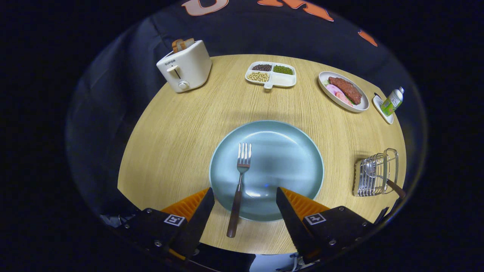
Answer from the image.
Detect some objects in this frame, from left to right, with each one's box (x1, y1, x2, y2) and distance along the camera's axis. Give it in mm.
- white toaster: [156, 40, 212, 93]; 261 mm
- light blue plate: [209, 121, 324, 221]; 230 mm
- fork with brown handle: [226, 143, 252, 238]; 238 mm
- white divided dish: [245, 62, 296, 89]; 315 mm

